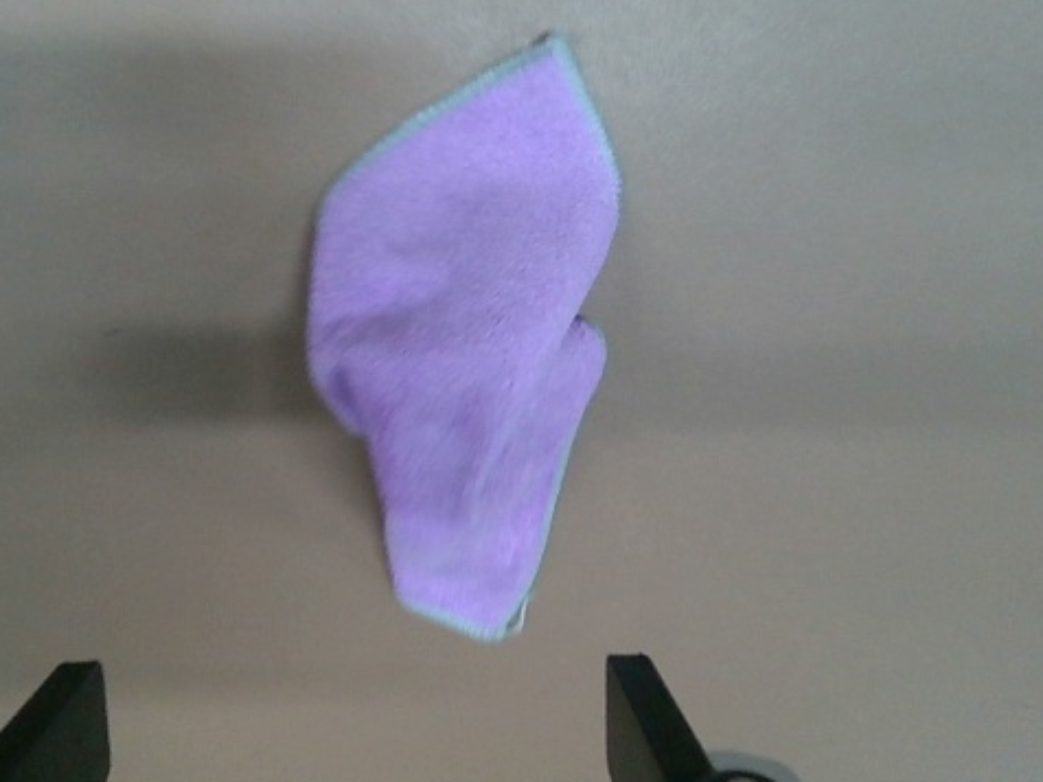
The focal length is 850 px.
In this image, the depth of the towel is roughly 284mm.
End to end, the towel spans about 209mm.
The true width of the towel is 105mm.
